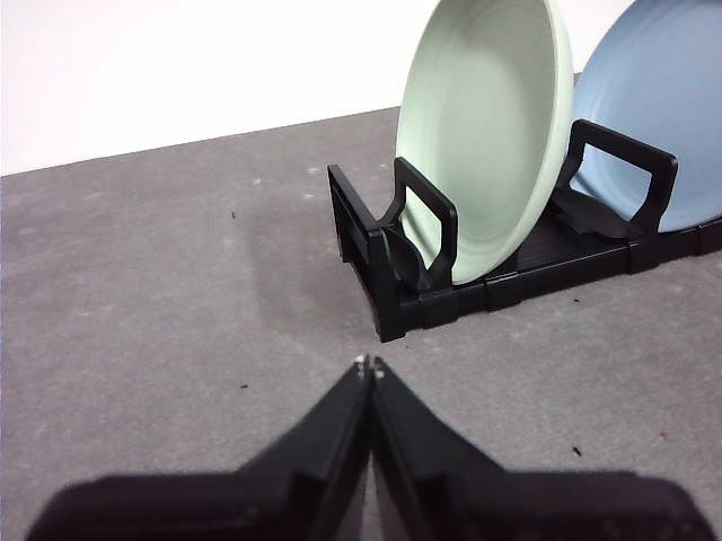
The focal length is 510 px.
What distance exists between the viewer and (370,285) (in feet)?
1.170

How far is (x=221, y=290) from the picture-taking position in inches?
15.89

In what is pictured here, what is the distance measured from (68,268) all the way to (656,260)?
48.1 cm

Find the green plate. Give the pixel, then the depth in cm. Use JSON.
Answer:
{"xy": [484, 135], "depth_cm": 35.2}

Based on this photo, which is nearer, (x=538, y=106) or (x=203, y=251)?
(x=538, y=106)

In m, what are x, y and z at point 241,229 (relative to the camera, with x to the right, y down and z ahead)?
(-0.123, -0.041, 0.494)

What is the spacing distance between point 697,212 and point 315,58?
0.560m

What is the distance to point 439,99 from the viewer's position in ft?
1.318

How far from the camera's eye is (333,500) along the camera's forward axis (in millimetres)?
79

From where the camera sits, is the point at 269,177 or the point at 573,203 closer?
the point at 573,203

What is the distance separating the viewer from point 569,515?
51mm

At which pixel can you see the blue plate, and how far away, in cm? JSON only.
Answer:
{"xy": [666, 107], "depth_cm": 40.4}

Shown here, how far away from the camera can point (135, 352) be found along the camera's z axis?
0.348 m

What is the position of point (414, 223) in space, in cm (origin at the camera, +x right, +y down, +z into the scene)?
(3.6, -3.9, 41.4)

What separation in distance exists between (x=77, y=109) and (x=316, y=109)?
0.327 metres

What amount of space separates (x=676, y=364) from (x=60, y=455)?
34.3cm

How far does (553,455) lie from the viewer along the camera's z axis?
248 mm

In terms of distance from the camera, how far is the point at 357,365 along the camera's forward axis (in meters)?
0.122

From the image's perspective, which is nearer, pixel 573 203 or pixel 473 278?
pixel 473 278
